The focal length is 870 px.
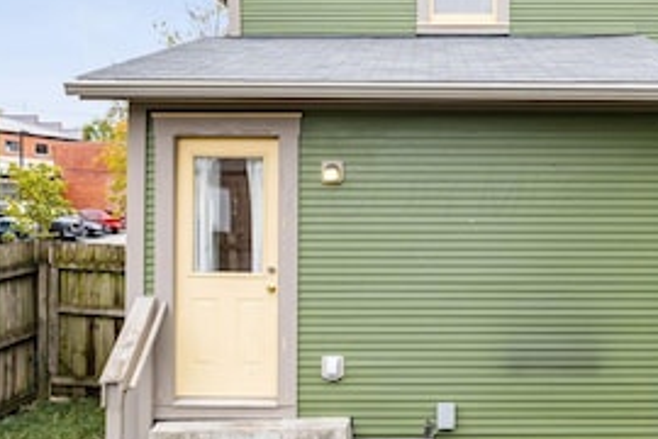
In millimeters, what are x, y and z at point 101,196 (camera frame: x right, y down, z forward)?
(-12716, -1357, 51578)

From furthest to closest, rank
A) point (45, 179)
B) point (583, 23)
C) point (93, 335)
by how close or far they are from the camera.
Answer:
1. point (45, 179)
2. point (93, 335)
3. point (583, 23)

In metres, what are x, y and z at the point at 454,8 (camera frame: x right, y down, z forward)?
(1.13, -1.89, 7.71)

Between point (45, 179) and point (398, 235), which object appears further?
point (45, 179)

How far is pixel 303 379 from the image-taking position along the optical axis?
270 inches

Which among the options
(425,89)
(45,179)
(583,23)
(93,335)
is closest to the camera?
(425,89)

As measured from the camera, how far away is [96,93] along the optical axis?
6503 mm

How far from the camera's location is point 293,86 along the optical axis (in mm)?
6274

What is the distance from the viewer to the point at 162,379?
693 cm

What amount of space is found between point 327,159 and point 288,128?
1.26 feet

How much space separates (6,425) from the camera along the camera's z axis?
29.7 feet

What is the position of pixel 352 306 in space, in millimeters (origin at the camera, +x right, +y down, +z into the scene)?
(196, 669, 6823)

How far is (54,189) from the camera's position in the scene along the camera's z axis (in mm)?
17605

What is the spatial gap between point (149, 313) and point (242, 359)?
784 millimetres

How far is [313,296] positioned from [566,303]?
6.45ft

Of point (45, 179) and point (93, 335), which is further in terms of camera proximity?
point (45, 179)

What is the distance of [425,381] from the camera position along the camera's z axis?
678 cm

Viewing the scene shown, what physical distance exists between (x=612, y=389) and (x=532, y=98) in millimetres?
2343

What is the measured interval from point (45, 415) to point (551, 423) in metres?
5.40

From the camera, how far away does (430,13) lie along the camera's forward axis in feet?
25.2

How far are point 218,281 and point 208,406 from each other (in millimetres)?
950

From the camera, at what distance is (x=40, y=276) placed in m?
10.3
